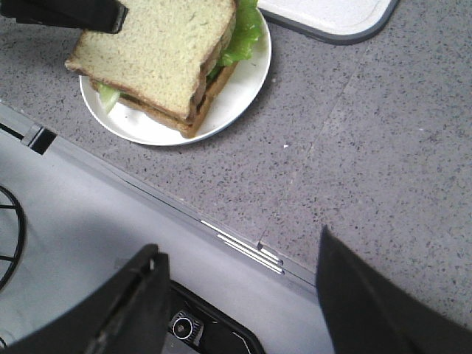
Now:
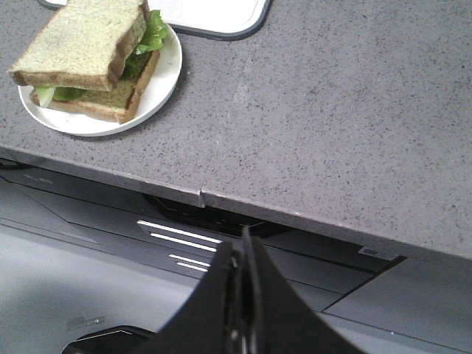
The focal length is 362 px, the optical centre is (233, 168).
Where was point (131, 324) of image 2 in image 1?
[171, 278]
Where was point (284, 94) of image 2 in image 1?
[392, 133]
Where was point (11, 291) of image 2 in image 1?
[70, 220]
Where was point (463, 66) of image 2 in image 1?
out of view
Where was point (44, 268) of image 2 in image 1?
[102, 206]
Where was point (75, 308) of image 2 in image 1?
[124, 250]
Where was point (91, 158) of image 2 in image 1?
[144, 169]
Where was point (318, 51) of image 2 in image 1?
[453, 80]
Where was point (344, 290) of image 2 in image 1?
hidden
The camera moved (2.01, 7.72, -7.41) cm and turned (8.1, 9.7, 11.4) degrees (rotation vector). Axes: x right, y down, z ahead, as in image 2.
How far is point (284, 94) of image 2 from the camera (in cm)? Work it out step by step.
In image 1: (392, 133)
Lens distortion: small
Without the rotation = (392, 133) rotated by (-8.1, -9.7, -11.4) degrees = (318, 162)
Shift in y = 162 − 94 = 68 px
Pixels from centre = 162 − 168 = -6 px
Depth = (focal length × move down − pixels from centre × move ahead) ÷ shift = (362 × 7.72 − (-6) × (-7.41)) ÷ 68 = (2794.64 − 44.46) ÷ 68 = 2750.18 ÷ 68 = 40.4 cm
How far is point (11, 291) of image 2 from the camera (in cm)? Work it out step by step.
In image 1: (70, 220)
Lens distortion: small
Without the rotation = (70, 220) rotated by (-8.1, -9.7, -11.4) degrees = (3, 324)
Shift in y = 324 − 291 = 33 px
Pixels from centre = 324 − 168 = 156 px
Depth = (focal length × move down − pixels from centre × move ahead) ÷ shift = (362 × 7.72 − 156 × (-7.41)) ÷ 33 = (2794.64 − (-1155.96)) ÷ 33 = 3950.6 ÷ 33 = 119.7 cm
